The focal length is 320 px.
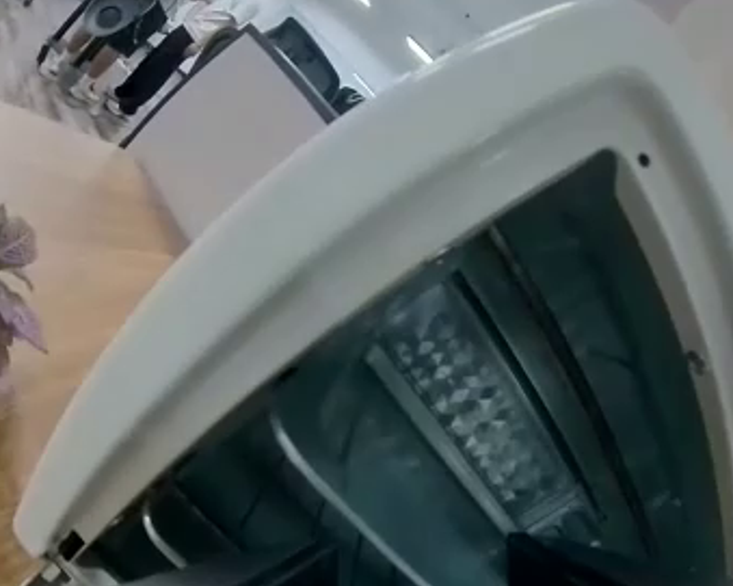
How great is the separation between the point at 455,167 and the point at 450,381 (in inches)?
10.90

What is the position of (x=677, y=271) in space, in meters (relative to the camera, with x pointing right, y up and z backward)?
(0.066, 0.009, -0.054)

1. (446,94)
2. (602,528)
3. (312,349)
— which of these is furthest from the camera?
(602,528)

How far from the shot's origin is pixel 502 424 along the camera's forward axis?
0.292 m

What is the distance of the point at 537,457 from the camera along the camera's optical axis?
28.7 centimetres

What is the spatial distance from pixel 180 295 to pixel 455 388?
0.285 meters

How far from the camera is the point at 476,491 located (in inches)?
11.55

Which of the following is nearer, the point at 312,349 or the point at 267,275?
the point at 267,275

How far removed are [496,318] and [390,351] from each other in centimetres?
10.8

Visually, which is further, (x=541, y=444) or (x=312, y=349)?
(x=541, y=444)

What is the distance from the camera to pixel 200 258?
0.056m

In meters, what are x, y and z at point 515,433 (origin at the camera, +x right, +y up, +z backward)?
(0.153, -0.140, -0.290)

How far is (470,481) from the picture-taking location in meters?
0.295

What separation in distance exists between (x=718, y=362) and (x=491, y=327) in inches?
7.94

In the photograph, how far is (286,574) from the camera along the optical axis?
0.176ft

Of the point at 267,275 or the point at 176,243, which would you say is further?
the point at 176,243

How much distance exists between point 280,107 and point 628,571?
0.518m

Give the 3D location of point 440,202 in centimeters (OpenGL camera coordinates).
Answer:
(1.2, 1.6, -5.5)

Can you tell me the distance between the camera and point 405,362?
0.305 m

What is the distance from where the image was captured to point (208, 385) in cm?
6.1

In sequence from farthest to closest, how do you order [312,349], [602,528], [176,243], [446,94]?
[176,243]
[602,528]
[312,349]
[446,94]

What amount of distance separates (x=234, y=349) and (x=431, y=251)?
0.040 m

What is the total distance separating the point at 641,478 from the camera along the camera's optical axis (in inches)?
3.96
